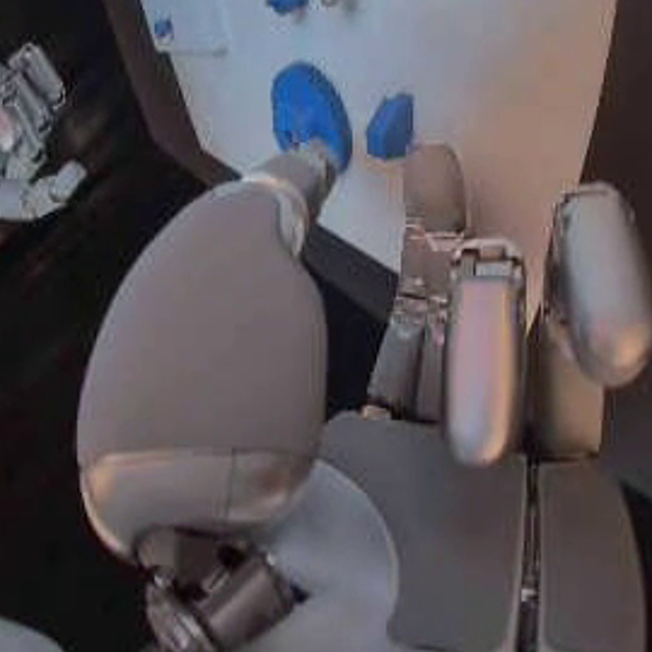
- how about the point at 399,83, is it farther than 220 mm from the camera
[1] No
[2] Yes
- 1
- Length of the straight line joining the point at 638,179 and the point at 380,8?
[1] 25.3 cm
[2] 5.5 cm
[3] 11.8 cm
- 3
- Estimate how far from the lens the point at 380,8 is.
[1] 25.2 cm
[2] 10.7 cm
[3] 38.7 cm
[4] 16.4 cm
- 2
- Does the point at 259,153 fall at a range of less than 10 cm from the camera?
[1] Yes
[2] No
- 2
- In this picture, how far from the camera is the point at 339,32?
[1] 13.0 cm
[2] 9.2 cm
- 1
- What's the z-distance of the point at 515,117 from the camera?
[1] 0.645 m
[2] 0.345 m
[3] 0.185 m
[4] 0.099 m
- 4
